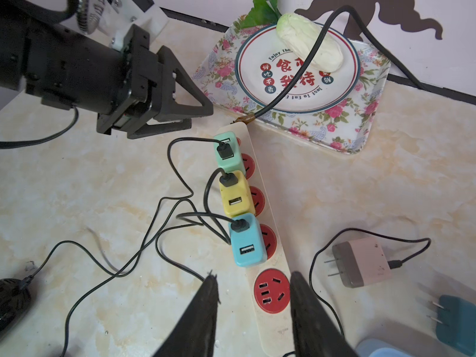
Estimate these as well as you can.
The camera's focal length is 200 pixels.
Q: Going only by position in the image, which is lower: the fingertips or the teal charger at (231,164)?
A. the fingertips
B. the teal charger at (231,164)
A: A.
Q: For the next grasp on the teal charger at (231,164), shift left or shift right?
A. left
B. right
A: A.
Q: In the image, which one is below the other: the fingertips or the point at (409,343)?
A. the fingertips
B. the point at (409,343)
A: B.
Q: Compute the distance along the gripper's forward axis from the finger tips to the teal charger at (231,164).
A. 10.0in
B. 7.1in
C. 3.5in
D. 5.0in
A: D.
